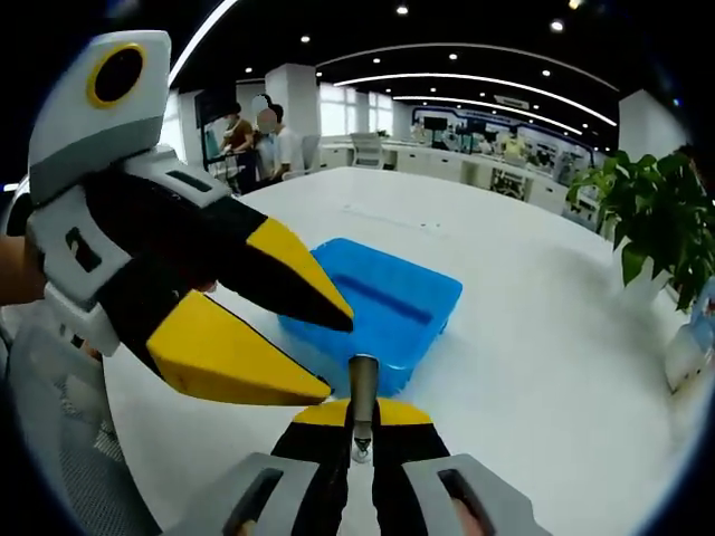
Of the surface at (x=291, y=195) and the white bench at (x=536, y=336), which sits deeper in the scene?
the surface at (x=291, y=195)
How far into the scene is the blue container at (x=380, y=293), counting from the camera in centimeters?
28.2 cm
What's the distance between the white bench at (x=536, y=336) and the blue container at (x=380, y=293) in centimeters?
20.6 cm
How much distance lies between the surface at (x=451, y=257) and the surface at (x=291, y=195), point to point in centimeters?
53.8 cm
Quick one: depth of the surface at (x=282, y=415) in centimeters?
16.6 cm
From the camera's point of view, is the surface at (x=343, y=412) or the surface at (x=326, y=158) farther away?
the surface at (x=326, y=158)
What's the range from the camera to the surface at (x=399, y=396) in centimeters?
18.3 cm
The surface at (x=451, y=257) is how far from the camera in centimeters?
36.7 cm
